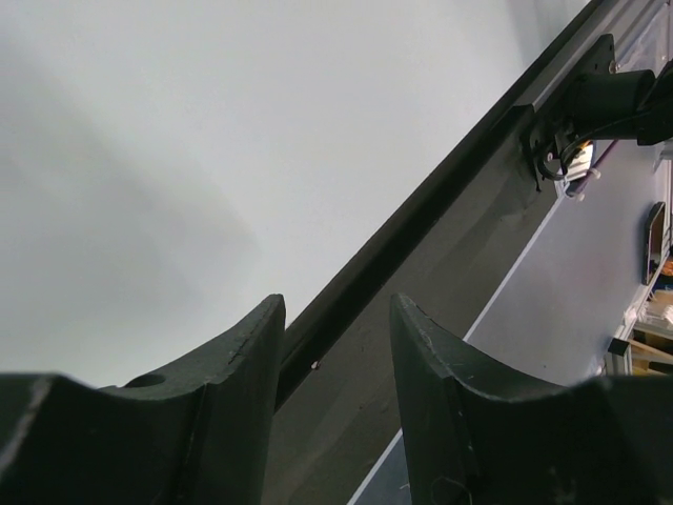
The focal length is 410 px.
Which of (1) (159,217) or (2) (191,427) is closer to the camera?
(2) (191,427)

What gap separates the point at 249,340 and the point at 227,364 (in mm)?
15

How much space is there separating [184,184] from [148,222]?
0.024 metres

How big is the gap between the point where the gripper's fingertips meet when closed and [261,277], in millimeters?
93

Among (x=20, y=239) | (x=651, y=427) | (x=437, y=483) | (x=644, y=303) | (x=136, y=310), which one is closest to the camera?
(x=651, y=427)

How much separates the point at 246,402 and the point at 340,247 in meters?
0.179

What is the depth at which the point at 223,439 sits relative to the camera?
7.6 centimetres

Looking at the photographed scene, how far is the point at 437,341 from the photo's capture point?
100 millimetres

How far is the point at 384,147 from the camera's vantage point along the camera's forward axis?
0.274 m

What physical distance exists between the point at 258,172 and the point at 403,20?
14.3 cm

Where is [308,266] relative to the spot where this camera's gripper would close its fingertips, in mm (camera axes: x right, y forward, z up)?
(-17, 103, 11)

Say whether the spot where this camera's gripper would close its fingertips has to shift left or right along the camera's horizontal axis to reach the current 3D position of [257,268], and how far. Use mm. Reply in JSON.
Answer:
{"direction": "left", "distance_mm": 44}

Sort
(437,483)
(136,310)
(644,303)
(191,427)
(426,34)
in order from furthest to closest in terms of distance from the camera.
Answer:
(644,303) → (426,34) → (136,310) → (437,483) → (191,427)

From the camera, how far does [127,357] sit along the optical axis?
0.193 meters

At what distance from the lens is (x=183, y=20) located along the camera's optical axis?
179 millimetres

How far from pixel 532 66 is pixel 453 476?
0.409 metres

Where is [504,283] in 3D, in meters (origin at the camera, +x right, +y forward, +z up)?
(0.164, 0.410, -0.028)

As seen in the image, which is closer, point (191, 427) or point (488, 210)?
point (191, 427)

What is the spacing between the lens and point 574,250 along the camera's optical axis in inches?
20.19

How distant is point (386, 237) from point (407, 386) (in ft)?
0.625

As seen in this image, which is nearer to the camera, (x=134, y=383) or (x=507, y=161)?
(x=134, y=383)

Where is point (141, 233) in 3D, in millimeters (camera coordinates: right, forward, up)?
(-90, 186, 10)

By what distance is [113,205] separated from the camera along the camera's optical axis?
0.176 m

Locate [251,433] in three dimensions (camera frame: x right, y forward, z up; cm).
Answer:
(-2.1, 9.8, -4.3)

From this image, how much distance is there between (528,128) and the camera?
38.1cm

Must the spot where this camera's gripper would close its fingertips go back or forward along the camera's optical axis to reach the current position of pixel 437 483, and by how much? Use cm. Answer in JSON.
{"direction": "back", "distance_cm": 6.7}

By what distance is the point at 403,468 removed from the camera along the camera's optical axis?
35.7 centimetres
